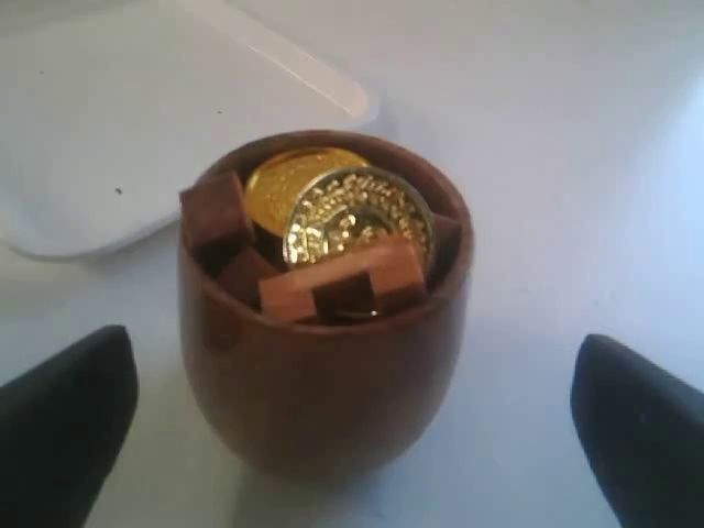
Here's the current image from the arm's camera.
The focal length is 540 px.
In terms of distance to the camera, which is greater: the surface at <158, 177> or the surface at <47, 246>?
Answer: the surface at <158, 177>
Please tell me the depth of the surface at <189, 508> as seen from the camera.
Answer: about 146 millimetres
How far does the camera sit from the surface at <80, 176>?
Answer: about 239 millimetres
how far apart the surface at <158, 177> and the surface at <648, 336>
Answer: about 207 millimetres
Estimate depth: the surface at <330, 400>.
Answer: about 113 millimetres
